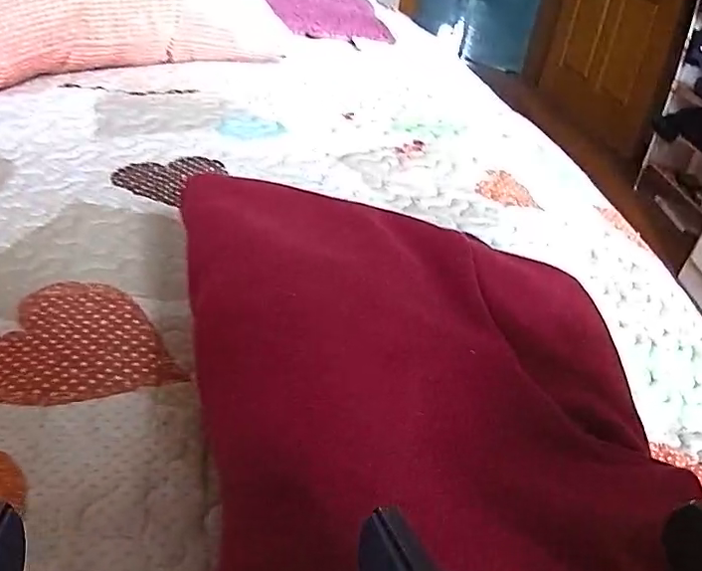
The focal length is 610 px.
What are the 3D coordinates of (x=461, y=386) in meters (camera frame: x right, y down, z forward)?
(0.040, 0.034, 0.215)

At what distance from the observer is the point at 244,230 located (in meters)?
0.253

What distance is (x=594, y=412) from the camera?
0.730 feet

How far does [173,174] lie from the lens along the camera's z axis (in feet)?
1.309

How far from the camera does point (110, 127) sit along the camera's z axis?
438 millimetres

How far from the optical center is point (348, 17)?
2.632 feet

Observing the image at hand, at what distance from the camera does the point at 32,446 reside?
0.667 ft

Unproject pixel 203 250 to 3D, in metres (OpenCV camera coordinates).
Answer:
(-0.059, -0.015, 0.242)

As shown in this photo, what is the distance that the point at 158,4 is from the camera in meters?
0.529

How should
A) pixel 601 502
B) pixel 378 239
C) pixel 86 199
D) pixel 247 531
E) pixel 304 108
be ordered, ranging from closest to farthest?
pixel 247 531, pixel 601 502, pixel 378 239, pixel 86 199, pixel 304 108

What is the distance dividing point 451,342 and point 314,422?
0.073 metres

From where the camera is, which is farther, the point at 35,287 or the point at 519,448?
the point at 35,287

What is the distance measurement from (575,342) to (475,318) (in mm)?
47

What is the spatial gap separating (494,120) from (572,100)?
2.528 m

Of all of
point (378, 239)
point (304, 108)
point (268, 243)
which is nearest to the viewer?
point (268, 243)

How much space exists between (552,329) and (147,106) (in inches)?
14.56

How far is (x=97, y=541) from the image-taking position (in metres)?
0.180

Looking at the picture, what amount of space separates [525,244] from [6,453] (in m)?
0.351

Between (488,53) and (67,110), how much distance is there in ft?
10.452

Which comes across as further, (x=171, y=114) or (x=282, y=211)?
(x=171, y=114)

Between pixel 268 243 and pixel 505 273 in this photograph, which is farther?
pixel 505 273

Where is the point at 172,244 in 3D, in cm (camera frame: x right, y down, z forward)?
(-9.9, -2.4, 33.3)

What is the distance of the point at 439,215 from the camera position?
1.417ft
